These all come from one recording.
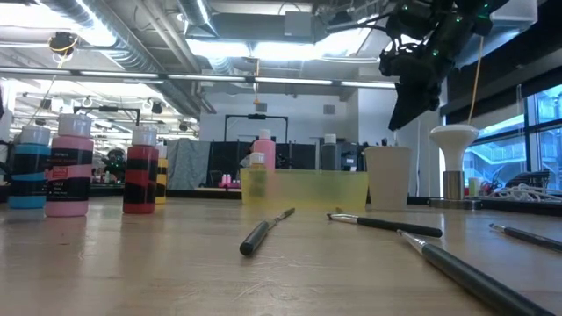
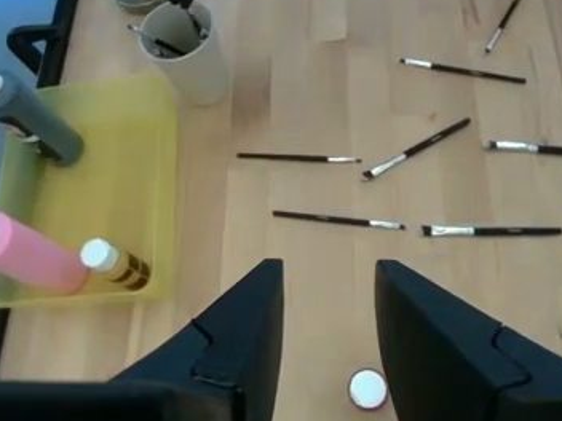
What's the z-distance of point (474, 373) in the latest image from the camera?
The range from the camera to point (474, 373) in the latest image is 6.3 centimetres.
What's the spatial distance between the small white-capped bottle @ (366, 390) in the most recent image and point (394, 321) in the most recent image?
Between the small white-capped bottle @ (366, 390) in the most recent image and point (394, 321) in the most recent image, the distance is 32.7 centimetres.
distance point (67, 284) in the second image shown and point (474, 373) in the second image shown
The straight-line distance between point (67, 284) in the second image shown and point (474, 373) in the second image shown is 54.9 centimetres.
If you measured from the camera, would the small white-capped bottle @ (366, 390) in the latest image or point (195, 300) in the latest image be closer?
Of the small white-capped bottle @ (366, 390) in the latest image and point (195, 300) in the latest image, the camera is closer to the small white-capped bottle @ (366, 390) in the latest image.
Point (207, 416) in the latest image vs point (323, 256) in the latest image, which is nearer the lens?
For point (207, 416) in the latest image versus point (323, 256) in the latest image, closer to the camera is point (207, 416) in the latest image.
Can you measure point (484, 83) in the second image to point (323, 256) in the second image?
Between point (484, 83) in the second image and point (323, 256) in the second image, the distance is 27.0 centimetres.
